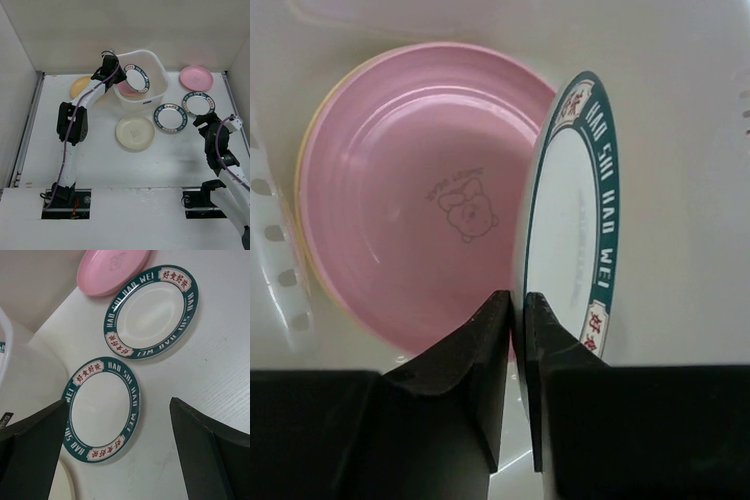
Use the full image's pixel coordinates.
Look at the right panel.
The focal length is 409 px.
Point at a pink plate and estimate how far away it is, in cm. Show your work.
Pixel: (424, 198)
Edges: (378, 335), (445, 45)
Span in the image = sqrt((445 - 378)^2 + (335 - 45)^2) = 298 px
Physical span: about 16.7 cm
Distance = focal length * physical span / span in the image = 409 * 16.7 / 298 = 22.9 cm
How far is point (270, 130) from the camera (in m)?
0.216
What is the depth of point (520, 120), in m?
0.275
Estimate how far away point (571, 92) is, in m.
0.153
